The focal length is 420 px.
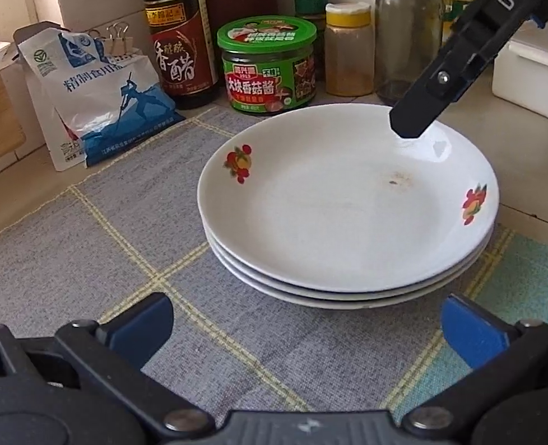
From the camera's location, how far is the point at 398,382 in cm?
18.5

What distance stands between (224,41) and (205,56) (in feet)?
0.137

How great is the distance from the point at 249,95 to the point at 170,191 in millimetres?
138

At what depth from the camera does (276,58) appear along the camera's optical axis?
14.91 inches

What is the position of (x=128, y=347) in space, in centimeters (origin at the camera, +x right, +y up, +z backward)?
(-3.9, -3.4, -10.5)

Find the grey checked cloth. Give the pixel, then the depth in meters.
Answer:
[50, 270], 0.269 meters

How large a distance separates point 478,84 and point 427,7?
149 mm

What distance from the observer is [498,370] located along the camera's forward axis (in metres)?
0.071

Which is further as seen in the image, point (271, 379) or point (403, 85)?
point (403, 85)

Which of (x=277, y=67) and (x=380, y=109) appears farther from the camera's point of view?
(x=277, y=67)

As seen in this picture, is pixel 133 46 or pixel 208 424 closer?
pixel 208 424

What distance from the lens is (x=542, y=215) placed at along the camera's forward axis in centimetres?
25.9

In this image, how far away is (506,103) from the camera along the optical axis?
400 mm

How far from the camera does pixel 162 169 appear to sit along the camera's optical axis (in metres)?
0.356

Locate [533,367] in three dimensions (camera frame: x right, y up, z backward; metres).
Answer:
(0.053, -0.032, -0.072)

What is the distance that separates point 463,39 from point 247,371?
7.08 inches

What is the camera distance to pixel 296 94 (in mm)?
409

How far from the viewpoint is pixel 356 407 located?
17.9cm
